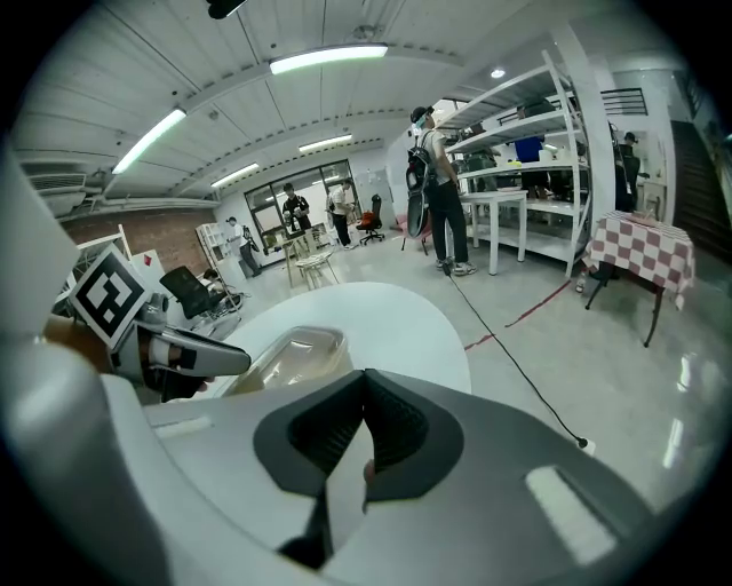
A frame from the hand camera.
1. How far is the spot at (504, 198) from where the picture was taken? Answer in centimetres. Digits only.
118.0
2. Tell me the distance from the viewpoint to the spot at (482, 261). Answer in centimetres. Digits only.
173.6
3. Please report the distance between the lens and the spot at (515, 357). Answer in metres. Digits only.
0.712
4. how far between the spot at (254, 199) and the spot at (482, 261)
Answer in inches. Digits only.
218.4
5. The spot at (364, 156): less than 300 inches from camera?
Yes.
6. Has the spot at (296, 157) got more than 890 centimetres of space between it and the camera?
No.
